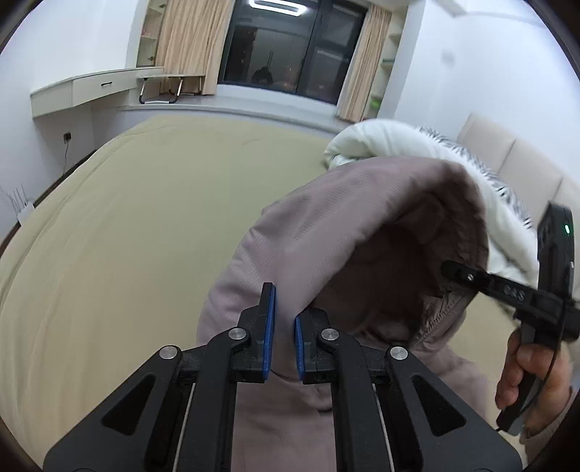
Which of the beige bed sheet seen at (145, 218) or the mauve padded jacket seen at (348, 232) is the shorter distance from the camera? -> mauve padded jacket
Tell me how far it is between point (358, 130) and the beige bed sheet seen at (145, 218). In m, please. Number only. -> 0.624
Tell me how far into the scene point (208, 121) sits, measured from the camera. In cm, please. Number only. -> 100.6
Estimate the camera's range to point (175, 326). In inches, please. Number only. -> 9.6
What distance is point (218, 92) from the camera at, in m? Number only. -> 2.037
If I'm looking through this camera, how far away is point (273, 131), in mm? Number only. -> 1065
